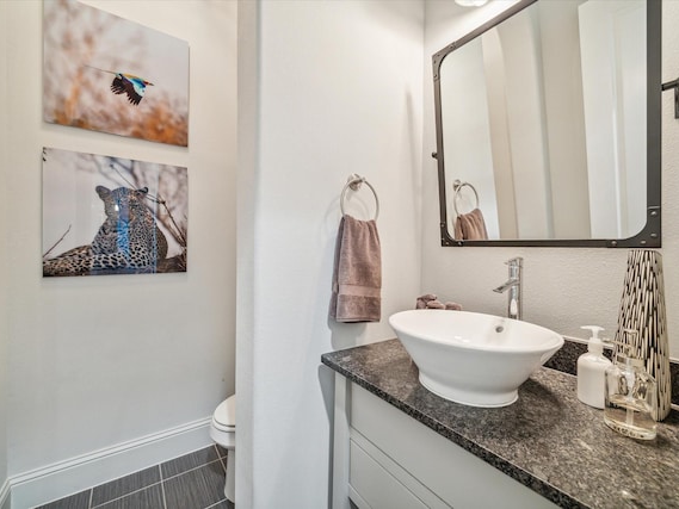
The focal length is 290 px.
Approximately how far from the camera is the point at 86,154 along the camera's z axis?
54.2 inches

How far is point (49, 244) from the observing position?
1.30 m

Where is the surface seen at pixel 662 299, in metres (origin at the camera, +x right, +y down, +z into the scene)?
(0.72, 0.10, 0.66)

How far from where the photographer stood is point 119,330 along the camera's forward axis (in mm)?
1477

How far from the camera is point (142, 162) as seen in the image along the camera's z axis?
1517mm

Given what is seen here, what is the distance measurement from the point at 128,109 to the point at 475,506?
2.09m

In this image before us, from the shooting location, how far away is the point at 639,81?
0.79m

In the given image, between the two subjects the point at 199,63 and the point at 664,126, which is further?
the point at 199,63

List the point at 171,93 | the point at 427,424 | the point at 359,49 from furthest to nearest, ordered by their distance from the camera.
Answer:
the point at 171,93 > the point at 359,49 > the point at 427,424

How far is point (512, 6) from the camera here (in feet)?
3.45

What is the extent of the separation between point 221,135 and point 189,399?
5.33 feet

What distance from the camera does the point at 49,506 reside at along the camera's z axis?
1286mm

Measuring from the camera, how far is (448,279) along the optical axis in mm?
1268

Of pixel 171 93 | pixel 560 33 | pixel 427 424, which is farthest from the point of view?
pixel 171 93

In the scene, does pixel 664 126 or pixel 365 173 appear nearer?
pixel 664 126

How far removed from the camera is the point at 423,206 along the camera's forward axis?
137 cm

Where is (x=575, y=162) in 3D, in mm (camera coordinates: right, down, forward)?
(731, -285, 913)

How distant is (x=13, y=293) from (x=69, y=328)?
26 cm

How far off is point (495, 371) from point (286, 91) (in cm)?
98

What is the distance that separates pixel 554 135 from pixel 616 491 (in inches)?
37.2

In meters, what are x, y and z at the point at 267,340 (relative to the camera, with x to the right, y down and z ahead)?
(-0.23, 0.27, 0.91)

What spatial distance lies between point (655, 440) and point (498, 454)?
1.11ft

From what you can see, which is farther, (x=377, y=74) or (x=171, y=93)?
(x=171, y=93)
